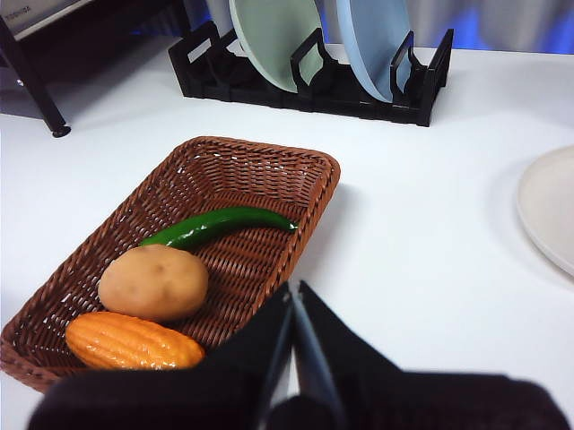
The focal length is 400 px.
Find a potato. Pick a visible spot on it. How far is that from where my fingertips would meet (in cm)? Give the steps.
Where the fingertips would meet: at (297, 310), depth ≈ 12.3 cm
Potato: at (156, 282), depth ≈ 32.3 cm
Ahead = object depth - fingertip depth = 32.3 - 12.3 = 20.0 cm
Right of the fingertips ≈ -11.1 cm
Down from the fingertips ≈ 2.5 cm
Straight-line distance = √(ahead² + right² + down²) = √(20.0² + (-11.1)² + 2.5²) = 23.0 cm
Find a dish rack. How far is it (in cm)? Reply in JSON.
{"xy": [220, 75], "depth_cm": 66.4}
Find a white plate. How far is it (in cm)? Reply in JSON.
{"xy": [547, 183], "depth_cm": 42.7}
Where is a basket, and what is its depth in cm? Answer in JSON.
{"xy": [210, 174], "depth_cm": 48.2}
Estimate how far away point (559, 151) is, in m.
0.436
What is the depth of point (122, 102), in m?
0.718
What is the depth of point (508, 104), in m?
0.561
